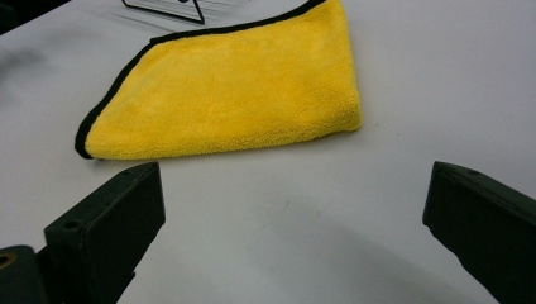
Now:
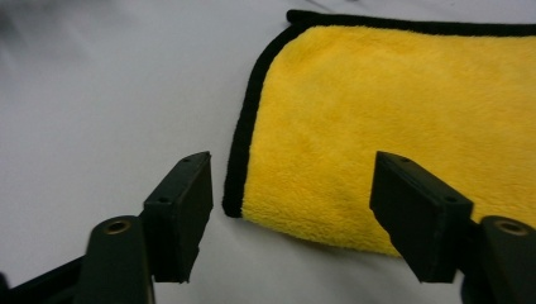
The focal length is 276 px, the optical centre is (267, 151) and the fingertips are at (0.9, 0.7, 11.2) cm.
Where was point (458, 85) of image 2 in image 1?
[232, 57]
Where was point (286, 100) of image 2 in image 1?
[130, 89]
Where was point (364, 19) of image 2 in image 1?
[185, 33]
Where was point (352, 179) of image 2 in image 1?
[152, 119]
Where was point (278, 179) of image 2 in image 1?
[109, 128]
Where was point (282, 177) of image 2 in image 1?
[111, 126]
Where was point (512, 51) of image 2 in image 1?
[268, 31]
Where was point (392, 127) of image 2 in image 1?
[186, 88]
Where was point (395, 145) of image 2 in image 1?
[185, 97]
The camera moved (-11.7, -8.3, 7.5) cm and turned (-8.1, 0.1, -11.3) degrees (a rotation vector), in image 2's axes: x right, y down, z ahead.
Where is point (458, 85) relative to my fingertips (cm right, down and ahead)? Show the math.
Match in image 1: (232, 57)
Lens distortion: small
With the camera's turn undone = (232, 57) rotated by (8.1, -0.1, 11.3) degrees = (254, 6)
Shift in x = 254 - 458 = -204 px
Pixels from centre = 254 - 267 = -13 px
Depth = (focal length * move right - pixels from centre * move ahead) / shift = (276 * (-11.7) - (-13) * 7.5) / (-204) = (-3229.2 - (-97.5)) / (-204) = -3131.7 / (-204) = 15.4 cm
Right of the camera = (x - centre x) * depth / focal length = (458 - 267) * 15.4 / 276 = 10.7 cm
Down from the camera = (y - centre y) * depth / focal length = (85 - 151) * 15.4 / 276 = -3.7 cm
Offset = (right, down, depth) - fingertips = (10.7, -3.7, 15.4) - (0.9, 0.7, 11.2) = (9.8, -4.4, 4.2) cm
Would the fingertips close on that exact spot? no
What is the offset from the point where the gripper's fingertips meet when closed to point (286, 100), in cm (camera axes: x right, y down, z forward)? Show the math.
Match in image 1: (130, 89)
Lens distortion: small
With the camera's turn undone = (130, 89) rotated by (8.1, -0.1, 11.3) degrees = (142, 19)
Shift in x = 142 - 286 = -144 px
Pixels from centre = 142 - 267 = -125 px
Depth = (focal length * move right - pixels from centre * move ahead) / shift = (276 * (-11.7) - (-125) * 7.5) / (-144) = (-3229.2 - (-937.5)) / (-144) = -2291.7 / (-144) = 15.9 cm
Right of the camera = (x - centre x) * depth / focal length = (286 - 267) * 15.9 / 276 = 1.1 cm
Down from the camera = (y - centre y) * depth / focal length = (100 - 151) * 15.9 / 276 = -2.9 cm
Offset = (right, down, depth) - fingertips = (1.1, -2.9, 15.9) - (0.9, 0.7, 11.2) = (0.2, -3.6, 4.7) cm
Would the fingertips close on that exact spot? no
